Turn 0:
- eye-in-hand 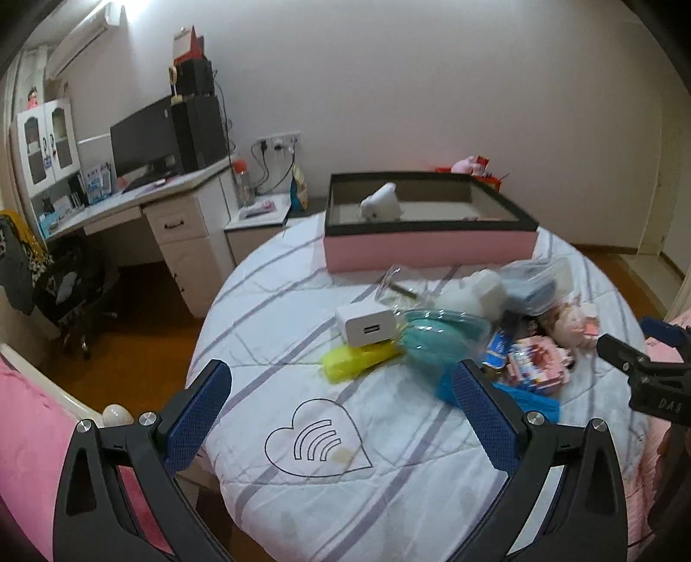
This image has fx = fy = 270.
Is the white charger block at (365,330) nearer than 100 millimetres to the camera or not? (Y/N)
N
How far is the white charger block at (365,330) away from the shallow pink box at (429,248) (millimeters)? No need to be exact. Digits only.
143
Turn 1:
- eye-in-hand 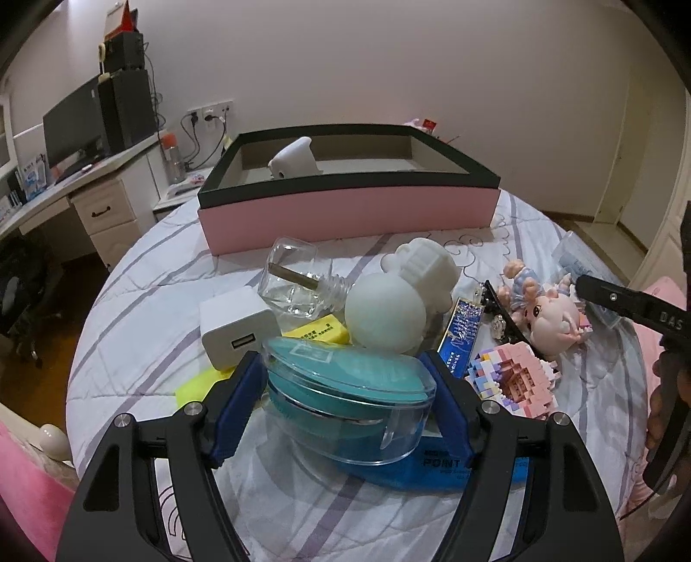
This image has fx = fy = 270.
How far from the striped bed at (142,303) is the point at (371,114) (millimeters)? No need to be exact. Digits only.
1353
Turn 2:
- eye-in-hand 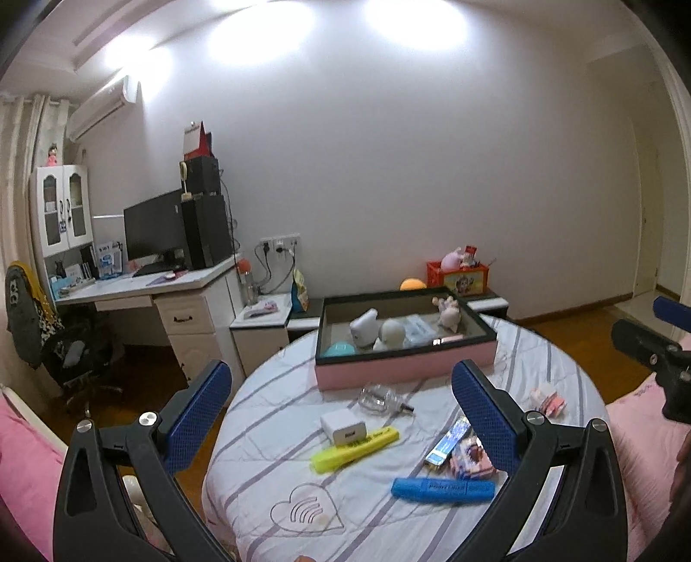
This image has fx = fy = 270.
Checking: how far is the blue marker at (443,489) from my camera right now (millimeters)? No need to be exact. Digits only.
175
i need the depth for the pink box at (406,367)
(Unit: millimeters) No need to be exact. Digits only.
353
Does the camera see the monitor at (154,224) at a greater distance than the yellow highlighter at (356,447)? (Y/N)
Y
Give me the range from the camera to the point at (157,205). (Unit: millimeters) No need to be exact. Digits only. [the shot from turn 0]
891
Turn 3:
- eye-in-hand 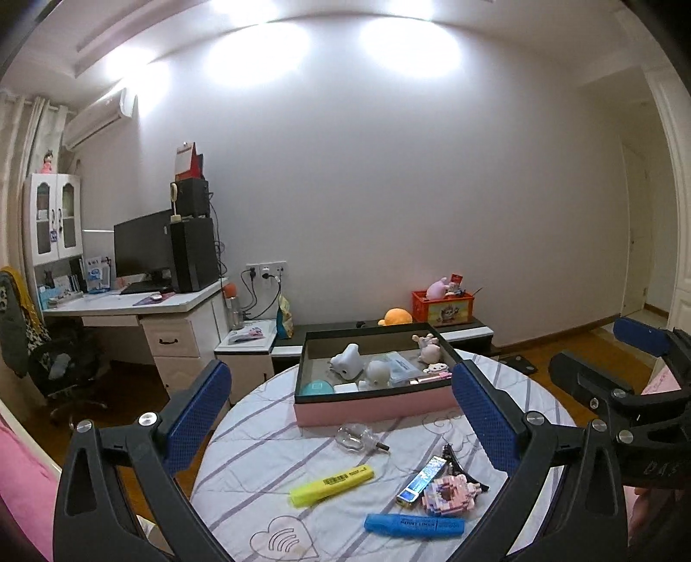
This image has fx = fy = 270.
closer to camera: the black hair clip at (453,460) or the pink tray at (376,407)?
black hair clip
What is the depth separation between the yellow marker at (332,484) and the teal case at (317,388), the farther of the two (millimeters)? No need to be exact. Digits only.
166
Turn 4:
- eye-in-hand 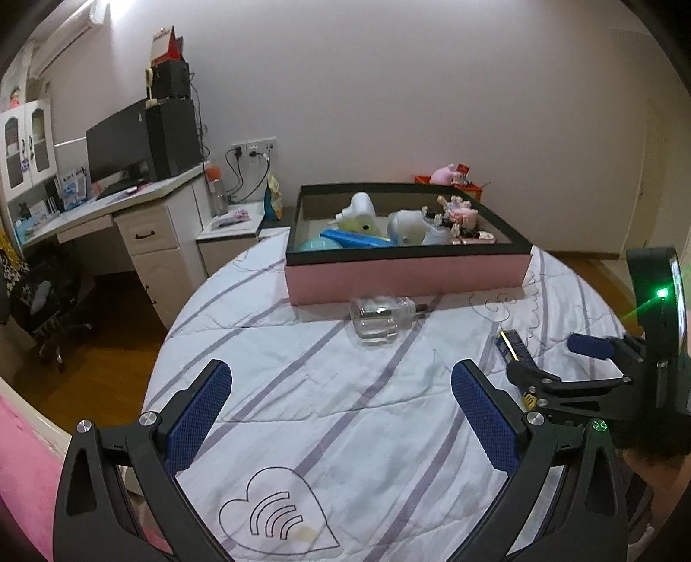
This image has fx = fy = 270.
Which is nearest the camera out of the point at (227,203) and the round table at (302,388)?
round table at (302,388)
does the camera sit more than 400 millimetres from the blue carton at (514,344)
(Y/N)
N
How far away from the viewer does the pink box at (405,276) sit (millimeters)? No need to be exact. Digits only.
252
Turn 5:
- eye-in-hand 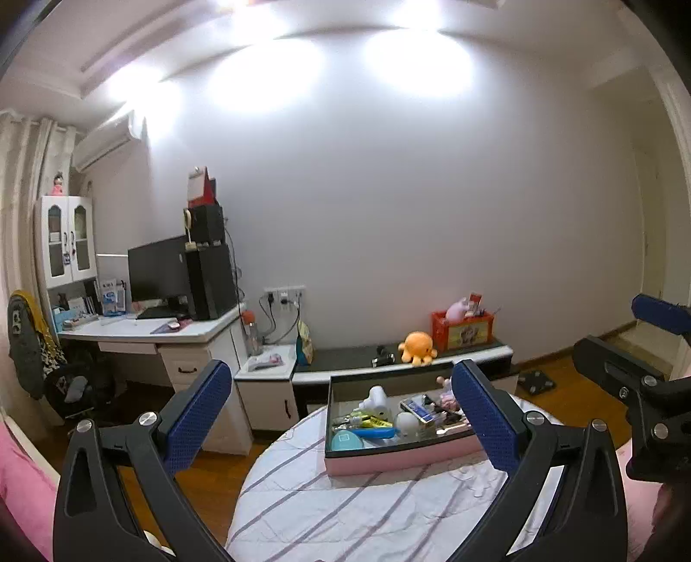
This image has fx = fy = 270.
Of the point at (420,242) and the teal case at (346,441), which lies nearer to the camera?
teal case at (346,441)
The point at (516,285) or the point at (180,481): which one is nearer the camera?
point at (180,481)
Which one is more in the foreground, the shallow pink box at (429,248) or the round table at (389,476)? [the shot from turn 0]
round table
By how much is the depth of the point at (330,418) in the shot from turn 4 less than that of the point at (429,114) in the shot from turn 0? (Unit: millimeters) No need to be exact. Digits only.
969
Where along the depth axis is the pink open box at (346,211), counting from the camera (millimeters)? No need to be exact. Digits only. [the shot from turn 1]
208
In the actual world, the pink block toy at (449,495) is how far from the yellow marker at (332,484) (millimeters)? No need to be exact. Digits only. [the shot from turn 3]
130
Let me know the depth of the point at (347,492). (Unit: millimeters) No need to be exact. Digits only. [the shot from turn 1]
89
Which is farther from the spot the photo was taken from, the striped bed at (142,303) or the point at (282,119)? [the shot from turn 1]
point at (282,119)
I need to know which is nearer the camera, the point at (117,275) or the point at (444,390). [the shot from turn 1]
point at (444,390)
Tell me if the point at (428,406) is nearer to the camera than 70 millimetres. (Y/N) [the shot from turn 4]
N
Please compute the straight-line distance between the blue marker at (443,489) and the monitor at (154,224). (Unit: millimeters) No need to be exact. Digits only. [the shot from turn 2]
1734
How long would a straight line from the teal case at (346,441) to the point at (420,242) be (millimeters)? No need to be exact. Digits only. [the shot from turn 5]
1257
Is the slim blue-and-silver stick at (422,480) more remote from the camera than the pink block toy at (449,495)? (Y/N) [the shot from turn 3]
Y
